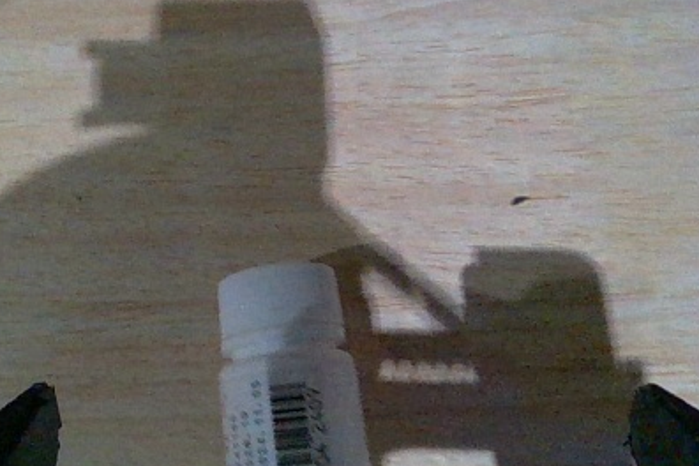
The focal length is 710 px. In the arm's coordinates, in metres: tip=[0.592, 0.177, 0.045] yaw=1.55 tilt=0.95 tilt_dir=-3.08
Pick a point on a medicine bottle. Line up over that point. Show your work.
Medicine bottle: at (292, 413)
Going straight down, the gripper lands at: (344, 448)
Error right in the image ≈ -0.009 m
Error up in the image ≈ 0.006 m
Image right, in the arm's axes = (cos(yaw), sin(yaw)) = (cos(1.55), sin(1.55)) = (0.021, 1.000)
Image up, in the arm's axes = (-sin(yaw), cos(yaw)) = (-1.000, 0.021)
Move = error right × image right + error up × image up = -0.009 × (0.021, 1.000) + 0.006 × (-1.000, 0.021) = (-0.006, -0.009) m
Goal = tip + move = (0.592, 0.177) + (-0.006, -0.009) = (0.586, 0.168) m
Distance to move = √((-0.006)² + (-0.009)²) = 0.011 m
Lined up before moving (within 0.02 m)? 0.011 < 0.02, so yes
